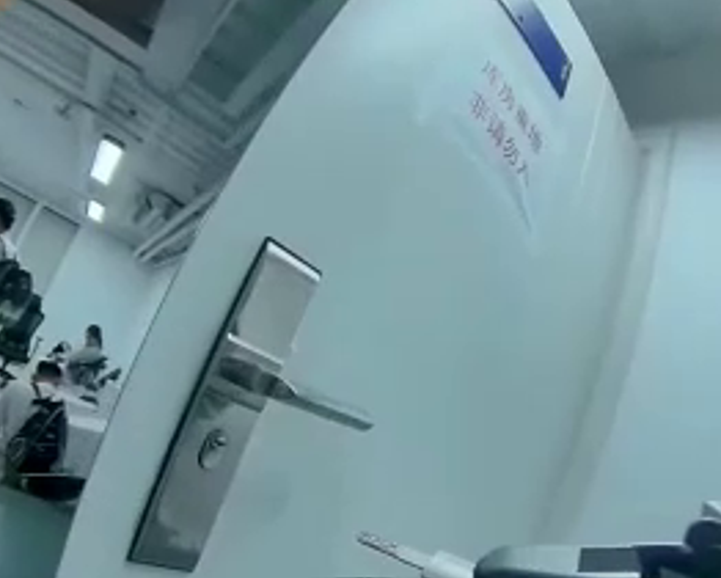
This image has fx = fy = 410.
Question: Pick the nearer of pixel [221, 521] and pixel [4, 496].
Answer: Pixel [221, 521]

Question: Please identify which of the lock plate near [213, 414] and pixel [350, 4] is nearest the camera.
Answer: The lock plate near [213, 414]

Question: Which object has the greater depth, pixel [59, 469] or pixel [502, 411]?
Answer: Pixel [59, 469]

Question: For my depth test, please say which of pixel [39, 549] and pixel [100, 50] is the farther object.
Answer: Pixel [100, 50]

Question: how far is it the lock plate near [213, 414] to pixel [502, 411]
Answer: 18 inches

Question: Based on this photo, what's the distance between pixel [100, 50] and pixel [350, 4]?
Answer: 101 inches

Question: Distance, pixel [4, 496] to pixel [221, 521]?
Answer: 89 inches

